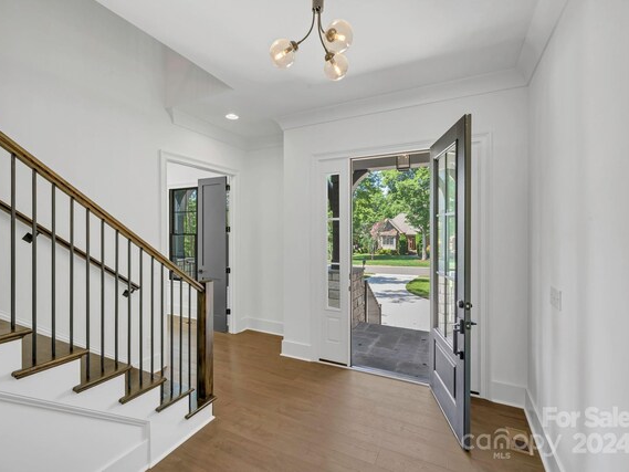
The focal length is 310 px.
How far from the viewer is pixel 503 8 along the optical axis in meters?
2.01

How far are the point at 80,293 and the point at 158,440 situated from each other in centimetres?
152

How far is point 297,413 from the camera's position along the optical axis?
2.56 m

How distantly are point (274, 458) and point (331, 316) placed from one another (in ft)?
5.55

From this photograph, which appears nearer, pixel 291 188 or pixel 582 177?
pixel 582 177

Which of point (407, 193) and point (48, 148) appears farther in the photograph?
point (407, 193)

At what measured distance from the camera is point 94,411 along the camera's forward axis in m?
1.68

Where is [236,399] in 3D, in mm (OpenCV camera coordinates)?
(-715, 1479, 2735)

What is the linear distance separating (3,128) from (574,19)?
3755 mm

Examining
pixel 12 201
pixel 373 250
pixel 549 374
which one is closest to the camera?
pixel 12 201

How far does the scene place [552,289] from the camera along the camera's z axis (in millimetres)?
2015

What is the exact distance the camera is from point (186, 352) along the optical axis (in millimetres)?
3770

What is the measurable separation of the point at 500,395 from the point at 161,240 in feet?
12.1

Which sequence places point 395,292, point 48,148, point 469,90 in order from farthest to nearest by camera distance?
point 395,292 → point 469,90 → point 48,148

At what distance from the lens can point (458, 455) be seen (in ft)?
6.95

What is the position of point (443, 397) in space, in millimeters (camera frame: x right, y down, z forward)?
(1071, 1346, 2594)

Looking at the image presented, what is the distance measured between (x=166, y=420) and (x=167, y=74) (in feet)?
11.2

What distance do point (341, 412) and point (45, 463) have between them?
195 centimetres

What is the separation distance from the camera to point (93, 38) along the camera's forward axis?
2.79 m

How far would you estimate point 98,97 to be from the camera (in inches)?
111

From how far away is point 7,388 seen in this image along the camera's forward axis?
1.34m

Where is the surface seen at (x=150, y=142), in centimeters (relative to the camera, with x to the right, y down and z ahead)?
(-181, -103, 329)

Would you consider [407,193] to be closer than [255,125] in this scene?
No
